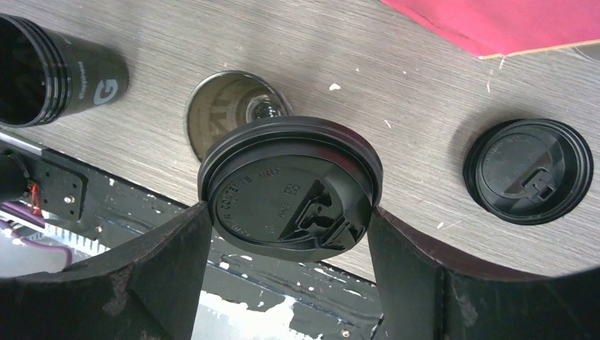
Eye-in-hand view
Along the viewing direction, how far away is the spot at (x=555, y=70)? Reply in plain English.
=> The spot at (x=555, y=70) appears at a camera distance of 10.6 in.
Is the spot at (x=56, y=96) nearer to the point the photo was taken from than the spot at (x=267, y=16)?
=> yes
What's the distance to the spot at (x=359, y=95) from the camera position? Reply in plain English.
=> The z-distance from the camera to the spot at (x=359, y=95) is 12.0 in.
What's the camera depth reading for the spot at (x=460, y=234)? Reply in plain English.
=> The depth of the spot at (x=460, y=234) is 12.9 in.
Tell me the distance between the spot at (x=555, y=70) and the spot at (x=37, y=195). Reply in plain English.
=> The Euclidean distance from the spot at (x=555, y=70) to the spot at (x=37, y=195) measures 23.8 in.
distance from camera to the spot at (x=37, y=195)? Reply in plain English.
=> From where the picture was taken, the spot at (x=37, y=195) is about 15.9 in away.
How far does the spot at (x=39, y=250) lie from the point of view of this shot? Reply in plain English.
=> The distance between the camera and the spot at (x=39, y=250) comes out to 17.3 in.
